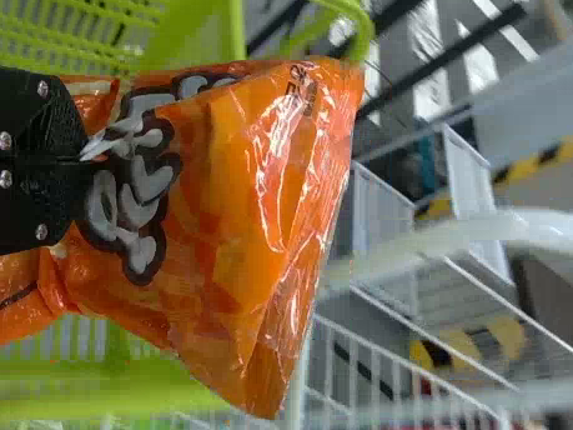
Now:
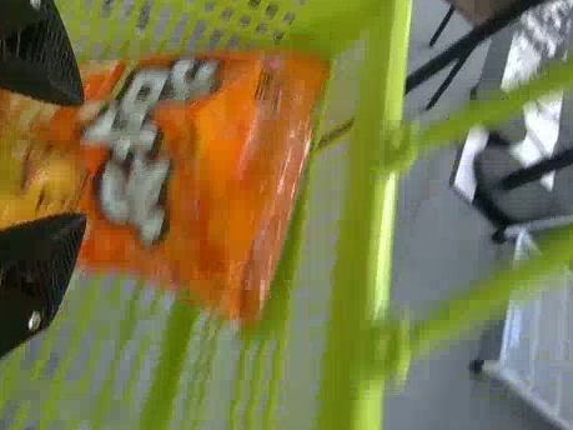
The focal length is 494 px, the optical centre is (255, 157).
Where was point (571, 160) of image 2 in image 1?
[389, 97]
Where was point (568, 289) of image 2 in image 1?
[397, 206]
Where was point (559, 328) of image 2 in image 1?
[394, 236]
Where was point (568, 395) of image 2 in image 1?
[405, 286]
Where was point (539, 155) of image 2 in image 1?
[366, 98]
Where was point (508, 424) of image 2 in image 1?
[365, 319]
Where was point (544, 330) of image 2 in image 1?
[383, 240]
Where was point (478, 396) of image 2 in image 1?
[340, 302]
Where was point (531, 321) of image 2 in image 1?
[372, 235]
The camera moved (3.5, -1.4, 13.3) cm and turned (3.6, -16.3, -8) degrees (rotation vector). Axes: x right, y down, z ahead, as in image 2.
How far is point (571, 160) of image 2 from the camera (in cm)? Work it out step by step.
Same point in image 1: (389, 97)
Lens distortion: small
Corrected for the turn = (389, 97) rotated by (-3.6, 16.3, 8) degrees = (562, 155)
Disparity in x = 562 − 571 = -9 px, too small to triangulate
Depth by eye ≈ 171.3 cm
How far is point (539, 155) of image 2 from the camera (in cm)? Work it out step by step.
Same point in image 1: (366, 98)
Lens distortion: small
Corrected for the turn = (366, 98) rotated by (-3.6, 16.3, 8) degrees = (533, 153)
Disparity in x = 533 − 539 = -6 px, too small to triangulate
Depth by eye ≈ 219.0 cm
